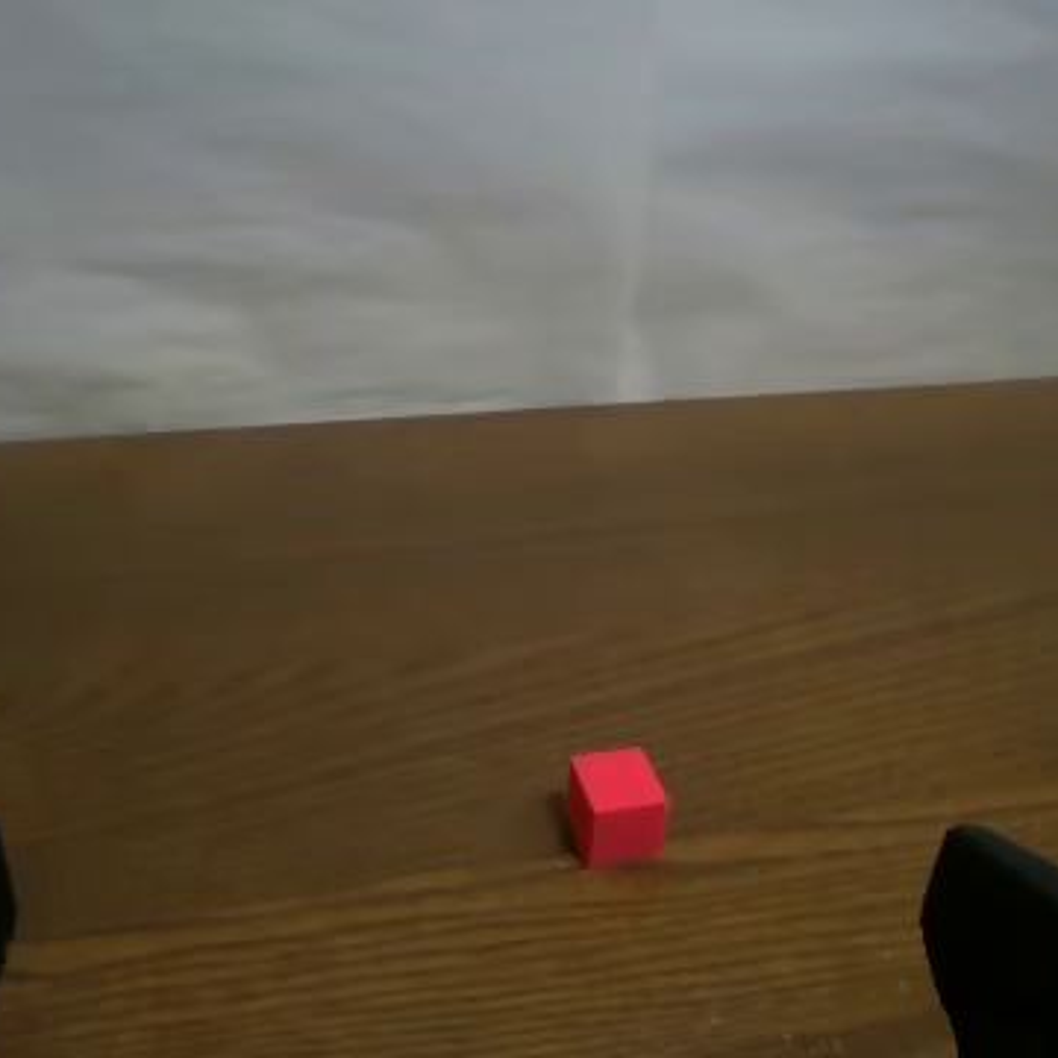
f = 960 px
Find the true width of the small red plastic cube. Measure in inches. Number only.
1.2

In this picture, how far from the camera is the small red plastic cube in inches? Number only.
12.2

